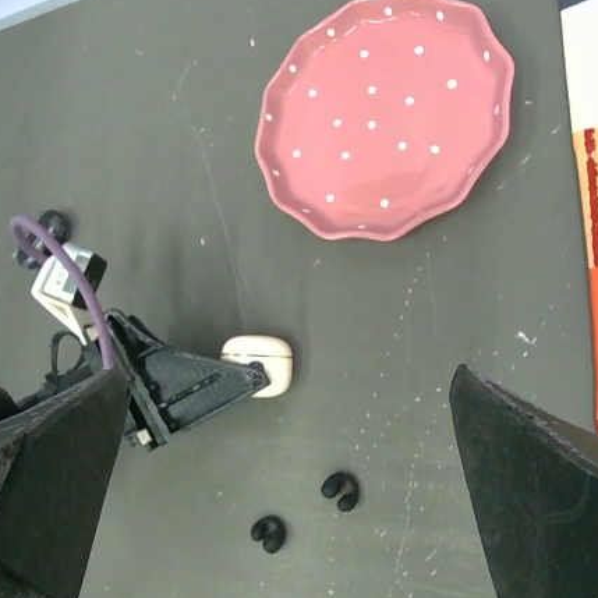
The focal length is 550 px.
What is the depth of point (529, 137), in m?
0.373
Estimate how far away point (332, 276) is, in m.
0.420
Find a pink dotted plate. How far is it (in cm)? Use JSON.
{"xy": [384, 120], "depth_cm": 41.2}
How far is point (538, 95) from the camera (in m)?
0.375
